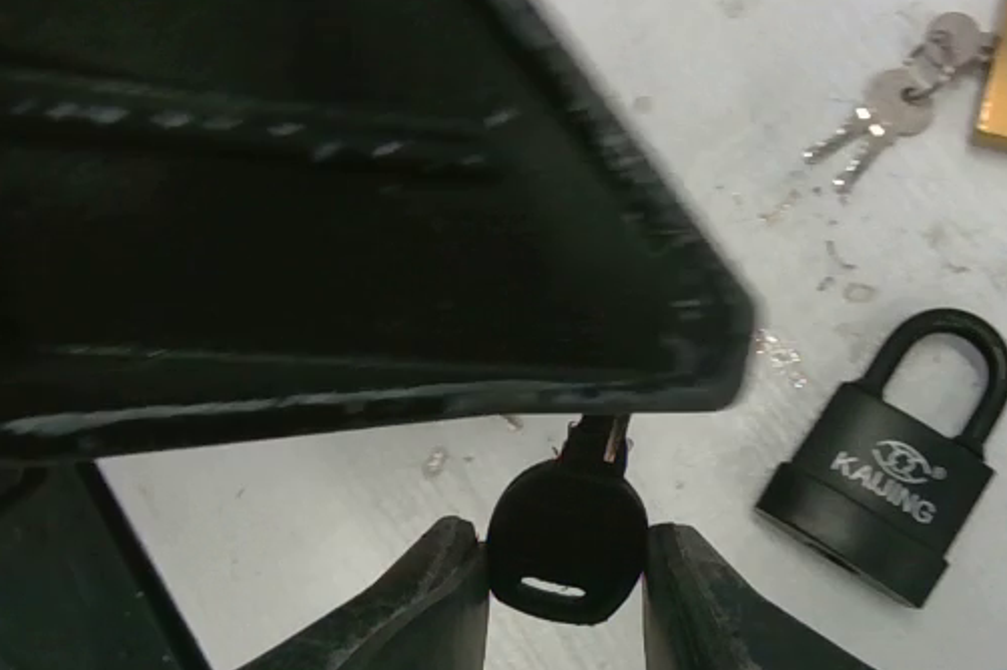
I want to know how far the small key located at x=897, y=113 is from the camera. The small key located at x=897, y=113 sits about 11.4 in away.
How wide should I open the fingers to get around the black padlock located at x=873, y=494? 2.0 in, roughly.
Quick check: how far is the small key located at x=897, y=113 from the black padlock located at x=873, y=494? It comes to 5.1 in.
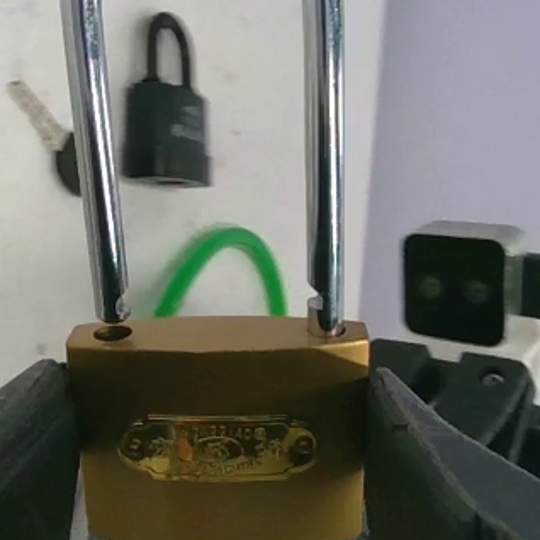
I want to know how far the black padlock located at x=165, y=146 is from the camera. The black padlock located at x=165, y=146 sits about 14.3 in away.
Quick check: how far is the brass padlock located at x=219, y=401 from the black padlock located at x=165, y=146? It comes to 9.8 in.
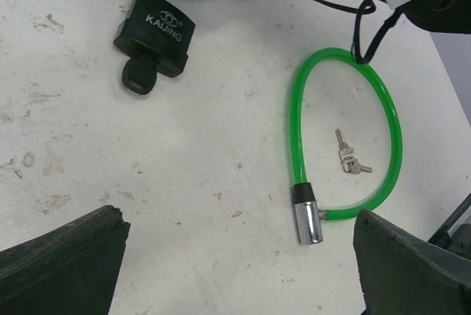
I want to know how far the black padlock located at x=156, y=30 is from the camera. The black padlock located at x=156, y=30 sits about 11.8 in away.
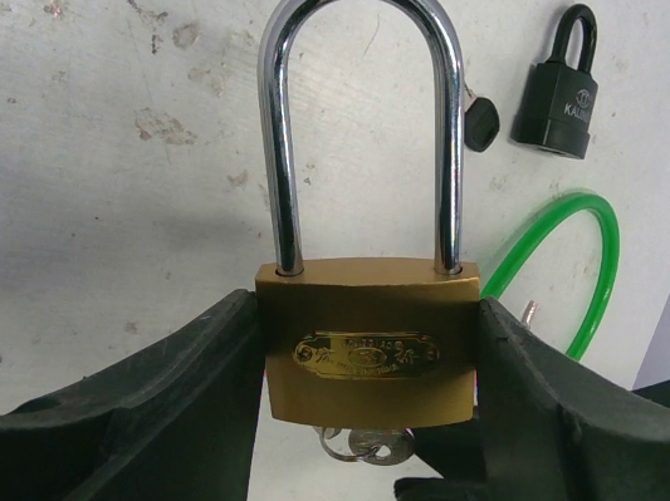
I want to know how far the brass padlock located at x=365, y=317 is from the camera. The brass padlock located at x=365, y=317 sits about 5.3 in away.
